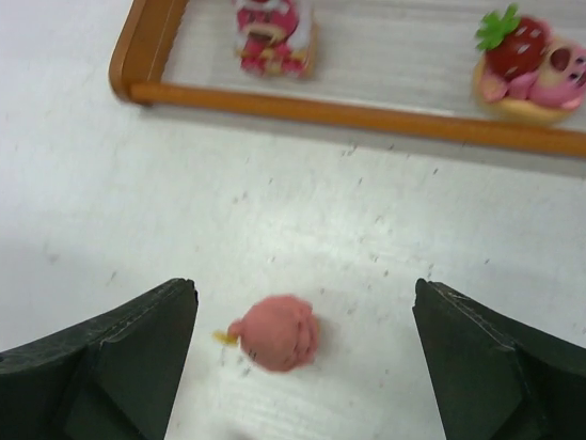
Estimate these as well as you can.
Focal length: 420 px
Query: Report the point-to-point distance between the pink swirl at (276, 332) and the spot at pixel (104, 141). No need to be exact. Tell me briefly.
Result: Approximately 220 mm.
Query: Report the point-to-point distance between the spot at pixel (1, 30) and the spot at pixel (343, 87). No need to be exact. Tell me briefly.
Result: Approximately 318 mm.
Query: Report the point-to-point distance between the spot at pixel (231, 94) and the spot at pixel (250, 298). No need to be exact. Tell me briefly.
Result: Approximately 131 mm.
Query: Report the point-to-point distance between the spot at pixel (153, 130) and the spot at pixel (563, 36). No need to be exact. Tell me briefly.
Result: Approximately 282 mm.
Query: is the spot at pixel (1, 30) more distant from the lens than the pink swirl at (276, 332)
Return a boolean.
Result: true
